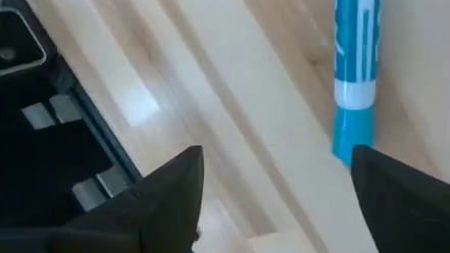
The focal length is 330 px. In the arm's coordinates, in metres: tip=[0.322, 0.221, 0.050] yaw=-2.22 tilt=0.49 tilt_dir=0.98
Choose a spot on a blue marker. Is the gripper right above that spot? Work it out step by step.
Blue marker: pixel (352, 61)
Where the gripper would land: (327, 97)
Offset right in the image ~ 0.012 m
Offset up in the image ~ 0.023 m
Image right, in the arm's axes = (cos(yaw), sin(yaw)) = (cos(-2.22), sin(-2.22)) = (-0.605, -0.797)
Image up, in the arm's axes = (-sin(yaw), cos(yaw)) = (0.797, -0.605)
Move = offset right * image right + offset up * image up = 0.012 * (-0.605, -0.797) + 0.023 * (0.797, -0.605) = (0.011, -0.023) m
Goal = tip + move = (0.322, 0.221) + (0.011, -0.023) = (0.333, 0.198) m
Distance to move = sqrt(0.011**2 + (-0.023)**2) = 0.025 m
Lined up (within 0.02 m)? 0.025 >= 0.02, so no
